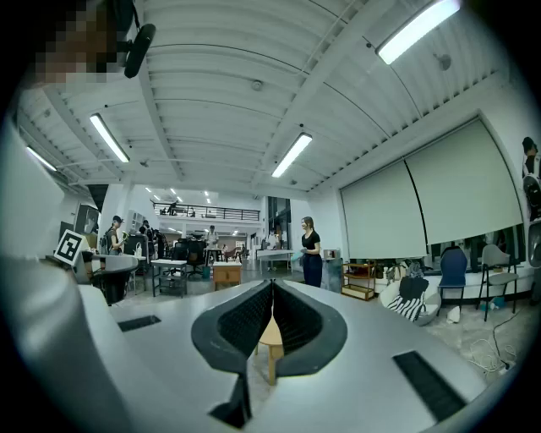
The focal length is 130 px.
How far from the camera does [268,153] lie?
88.24 inches

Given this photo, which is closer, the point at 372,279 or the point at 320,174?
the point at 372,279

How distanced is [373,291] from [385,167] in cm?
253.3

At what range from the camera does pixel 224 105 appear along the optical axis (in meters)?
1.32

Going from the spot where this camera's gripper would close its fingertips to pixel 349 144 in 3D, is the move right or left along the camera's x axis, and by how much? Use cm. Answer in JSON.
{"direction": "right", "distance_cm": 147.9}

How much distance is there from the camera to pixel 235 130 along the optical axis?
70.07 inches

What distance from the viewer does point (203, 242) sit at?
139.28 inches

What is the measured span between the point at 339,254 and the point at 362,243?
60.6 cm

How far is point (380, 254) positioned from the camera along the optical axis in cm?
212.6

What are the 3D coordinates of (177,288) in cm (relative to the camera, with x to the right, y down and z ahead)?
(-211.6, 159.7, 221.0)

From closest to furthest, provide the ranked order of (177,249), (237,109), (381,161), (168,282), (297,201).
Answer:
(237,109) < (381,161) < (168,282) < (177,249) < (297,201)

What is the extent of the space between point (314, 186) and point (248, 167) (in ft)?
7.23

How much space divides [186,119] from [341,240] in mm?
3939

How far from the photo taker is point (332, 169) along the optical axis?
289.5cm

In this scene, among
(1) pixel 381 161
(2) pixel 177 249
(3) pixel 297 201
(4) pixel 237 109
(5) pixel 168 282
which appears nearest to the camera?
(4) pixel 237 109

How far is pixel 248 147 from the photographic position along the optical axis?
86.50 inches

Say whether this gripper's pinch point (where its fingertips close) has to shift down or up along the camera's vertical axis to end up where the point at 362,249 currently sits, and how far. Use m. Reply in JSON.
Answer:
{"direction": "down", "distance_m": 0.716}

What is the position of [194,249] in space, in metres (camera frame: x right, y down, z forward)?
(-2.248, 0.958, 3.293)

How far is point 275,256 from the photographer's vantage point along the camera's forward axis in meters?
4.32

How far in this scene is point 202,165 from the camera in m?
2.59

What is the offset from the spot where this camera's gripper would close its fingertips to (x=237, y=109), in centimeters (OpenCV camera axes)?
(-47.1, -153.4, 131.4)

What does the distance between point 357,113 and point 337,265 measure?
115.00 inches

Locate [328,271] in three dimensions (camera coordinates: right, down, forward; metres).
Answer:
(1.212, 1.181, 2.523)

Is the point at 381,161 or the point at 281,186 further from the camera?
the point at 281,186

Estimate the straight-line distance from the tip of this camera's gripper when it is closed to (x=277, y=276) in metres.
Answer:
3.91

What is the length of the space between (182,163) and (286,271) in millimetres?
4395
